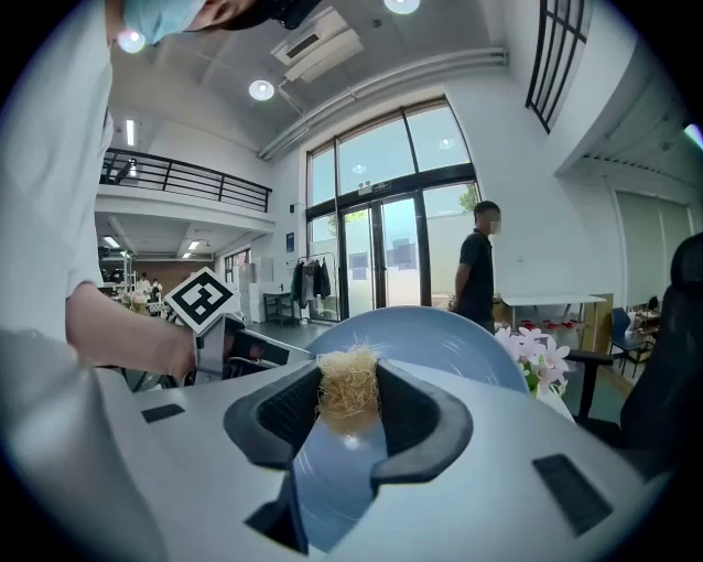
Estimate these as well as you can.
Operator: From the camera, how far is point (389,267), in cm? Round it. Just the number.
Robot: 281
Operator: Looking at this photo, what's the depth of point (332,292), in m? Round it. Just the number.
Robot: 3.36
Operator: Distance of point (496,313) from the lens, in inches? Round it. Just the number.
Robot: 60
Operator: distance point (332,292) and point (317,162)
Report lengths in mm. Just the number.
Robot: 3228
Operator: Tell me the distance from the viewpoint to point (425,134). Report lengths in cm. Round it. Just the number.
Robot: 227
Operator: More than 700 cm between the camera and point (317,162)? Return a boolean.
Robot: False
